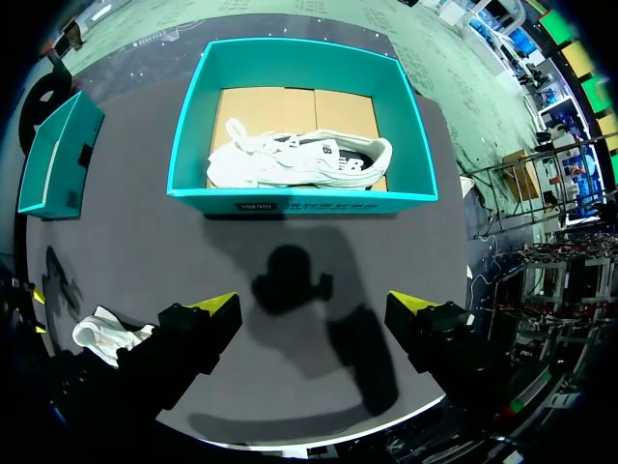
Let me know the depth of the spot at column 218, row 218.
about 0.334 metres
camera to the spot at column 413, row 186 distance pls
about 0.316 metres
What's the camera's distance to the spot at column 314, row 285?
about 0.354 metres
